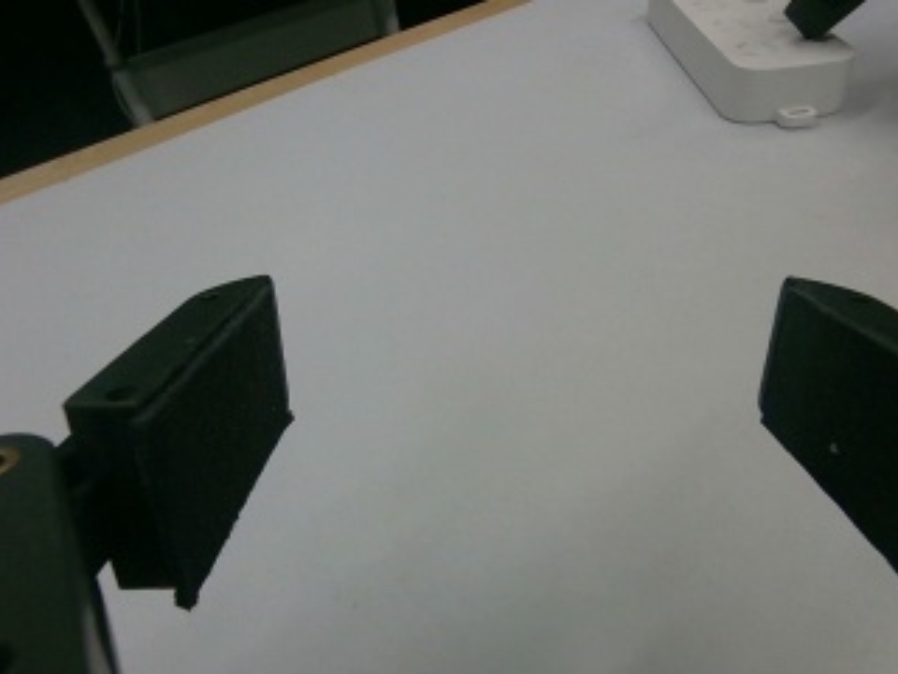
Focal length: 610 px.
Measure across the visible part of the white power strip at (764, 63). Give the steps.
Physical size ~ 10.0 cm
Opposite edges: (683, 63), (848, 63)
Size in pixels = 848 - 683 = 165 px
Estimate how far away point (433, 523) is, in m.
0.187
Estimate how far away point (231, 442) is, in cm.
8.5
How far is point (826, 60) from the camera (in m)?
0.324
